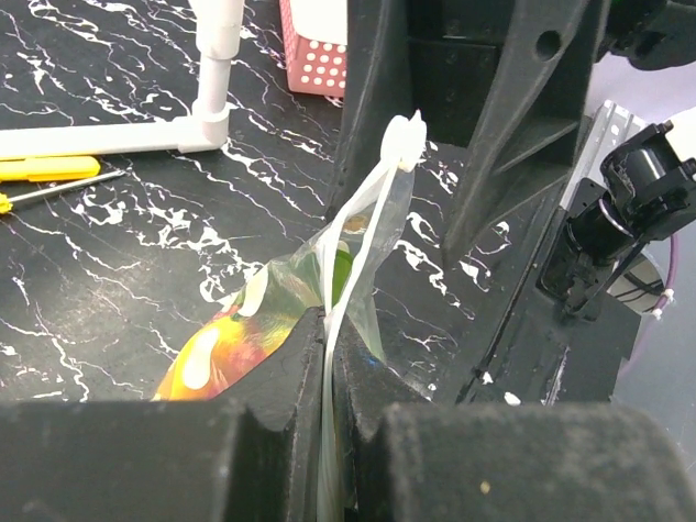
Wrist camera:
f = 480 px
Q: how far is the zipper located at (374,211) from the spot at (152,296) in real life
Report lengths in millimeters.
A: 301 millimeters
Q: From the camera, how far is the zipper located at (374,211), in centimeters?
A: 13.5 centimeters
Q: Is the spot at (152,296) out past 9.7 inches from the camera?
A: Yes
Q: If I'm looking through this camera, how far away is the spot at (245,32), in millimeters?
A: 580 millimeters
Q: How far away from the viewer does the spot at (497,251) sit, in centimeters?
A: 51.1 centimeters
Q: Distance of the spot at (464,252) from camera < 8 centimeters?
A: No
